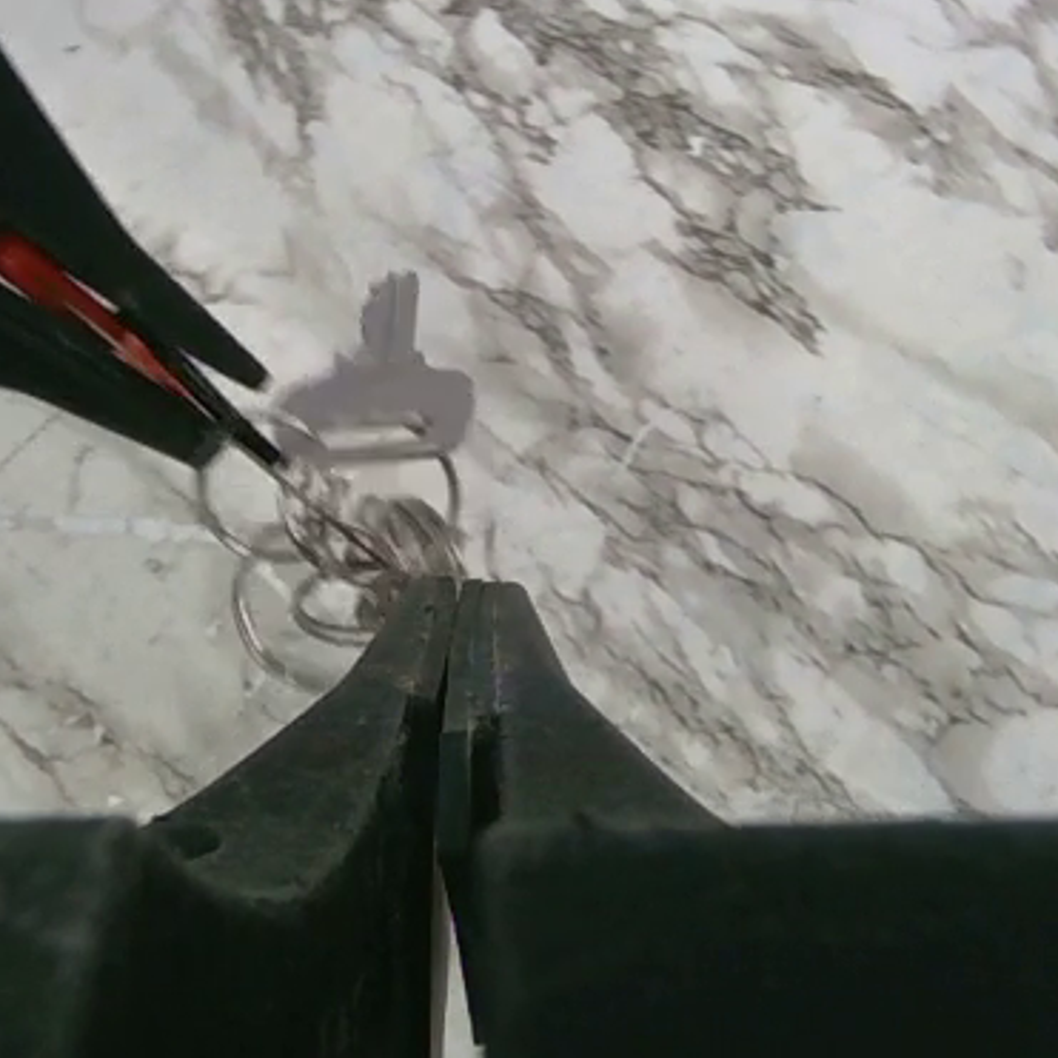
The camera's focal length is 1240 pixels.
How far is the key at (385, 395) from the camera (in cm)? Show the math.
Physical size ≈ 5.3 cm
Opposite edges: (339, 357), (452, 450)
Size in pixels = √((452 - 339)² + (450 - 357)²) = 146 px
Depth = focal length × physical size / size in pixels = 1240 × 5.3 / 146 = 45.0 cm
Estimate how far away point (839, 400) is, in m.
0.444
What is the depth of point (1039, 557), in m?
0.431
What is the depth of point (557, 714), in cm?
9.9
